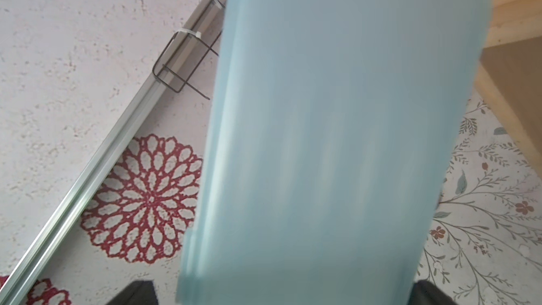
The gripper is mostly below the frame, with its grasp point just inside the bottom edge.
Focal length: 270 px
The gripper should point straight at the light blue case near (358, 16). How far must it move in each in-plane direction?
Right: 21 mm and up: 83 mm.
How far is it, along the gripper's heading, from the fingertips to the light blue case?
20 mm.
